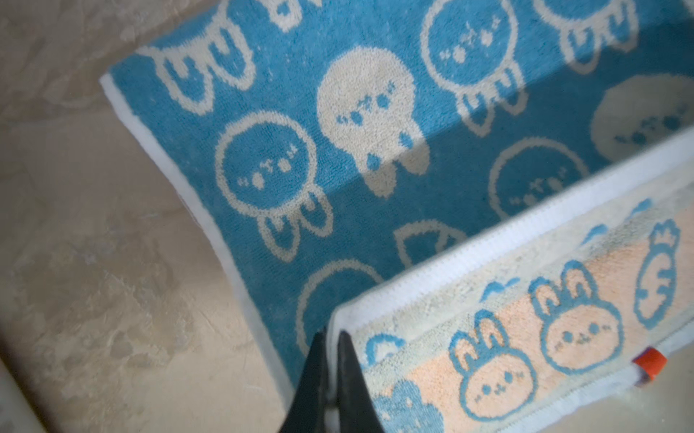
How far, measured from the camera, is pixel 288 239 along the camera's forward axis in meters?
0.12

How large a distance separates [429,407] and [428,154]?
137 mm

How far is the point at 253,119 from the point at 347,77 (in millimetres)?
49

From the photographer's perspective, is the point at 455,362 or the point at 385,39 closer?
the point at 385,39

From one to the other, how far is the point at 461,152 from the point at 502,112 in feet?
0.09

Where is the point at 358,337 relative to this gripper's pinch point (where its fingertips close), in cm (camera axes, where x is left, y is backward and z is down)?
(-1.1, -1.0, 0.0)

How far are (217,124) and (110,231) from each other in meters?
0.08

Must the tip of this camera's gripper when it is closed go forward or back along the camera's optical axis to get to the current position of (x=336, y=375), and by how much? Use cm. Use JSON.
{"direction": "back", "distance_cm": 1.7}

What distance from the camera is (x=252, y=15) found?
11.5cm

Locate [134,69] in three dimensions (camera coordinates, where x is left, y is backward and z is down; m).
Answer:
(0.097, -0.119, -0.064)

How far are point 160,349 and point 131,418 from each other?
45 millimetres

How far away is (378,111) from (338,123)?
0.068 ft

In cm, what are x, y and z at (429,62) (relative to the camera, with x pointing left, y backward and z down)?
(-4.7, -11.9, -6.7)

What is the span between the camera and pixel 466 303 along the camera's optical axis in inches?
4.83

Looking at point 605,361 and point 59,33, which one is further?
point 605,361

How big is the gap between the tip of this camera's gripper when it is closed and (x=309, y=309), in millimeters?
30

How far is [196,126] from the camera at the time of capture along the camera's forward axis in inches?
4.59

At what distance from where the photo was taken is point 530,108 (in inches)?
4.87

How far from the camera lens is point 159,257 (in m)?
0.13

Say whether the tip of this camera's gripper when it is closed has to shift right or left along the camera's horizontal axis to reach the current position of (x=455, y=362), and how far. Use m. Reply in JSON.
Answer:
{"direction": "right", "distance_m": 0.071}

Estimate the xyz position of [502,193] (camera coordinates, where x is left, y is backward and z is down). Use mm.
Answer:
(-87, -125, -8)

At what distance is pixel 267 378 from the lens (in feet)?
0.47

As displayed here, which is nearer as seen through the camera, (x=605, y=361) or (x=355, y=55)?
(x=355, y=55)

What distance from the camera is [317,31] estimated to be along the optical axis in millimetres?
114

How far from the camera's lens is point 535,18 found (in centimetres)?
12.1
